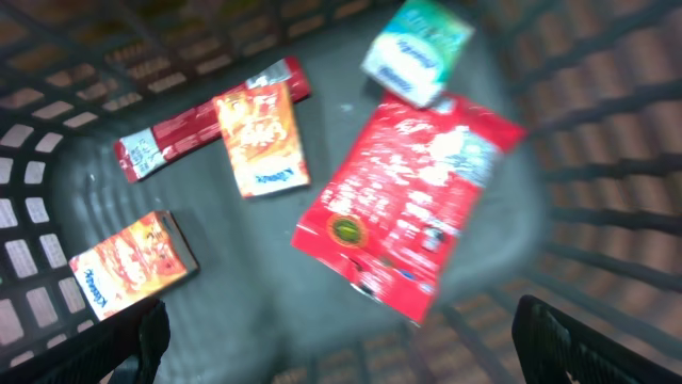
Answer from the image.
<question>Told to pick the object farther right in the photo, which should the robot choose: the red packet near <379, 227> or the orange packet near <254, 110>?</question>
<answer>The red packet</answer>
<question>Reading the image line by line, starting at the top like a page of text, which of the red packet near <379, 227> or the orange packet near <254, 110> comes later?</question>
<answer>The red packet</answer>
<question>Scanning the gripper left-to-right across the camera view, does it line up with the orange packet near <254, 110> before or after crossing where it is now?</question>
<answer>Before</answer>
